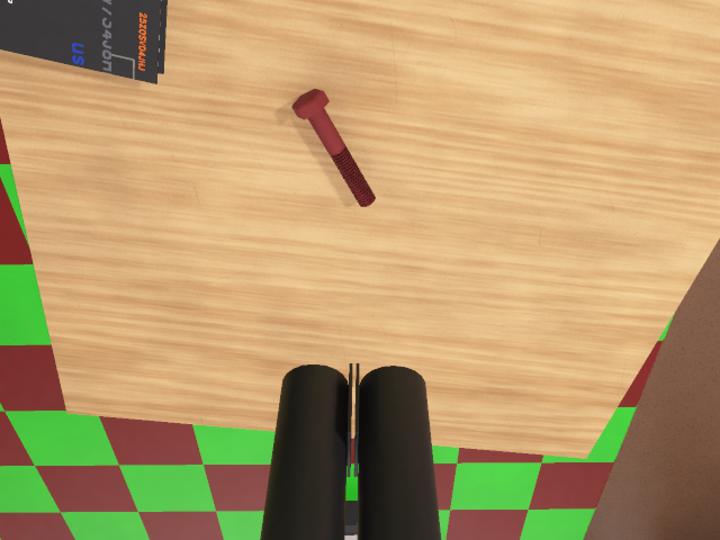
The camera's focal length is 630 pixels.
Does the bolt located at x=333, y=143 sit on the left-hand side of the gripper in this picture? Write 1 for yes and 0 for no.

1

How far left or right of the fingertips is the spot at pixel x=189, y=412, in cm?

Around 10.0 centimeters to the left.

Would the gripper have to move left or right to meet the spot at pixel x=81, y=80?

I'm going with left.

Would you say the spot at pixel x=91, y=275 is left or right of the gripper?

Pretty sure it's left.

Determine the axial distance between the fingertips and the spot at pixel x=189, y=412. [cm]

The spot at pixel x=189, y=412: 15.6 centimeters.

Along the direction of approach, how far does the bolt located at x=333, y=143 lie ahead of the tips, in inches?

5.7 inches or so.

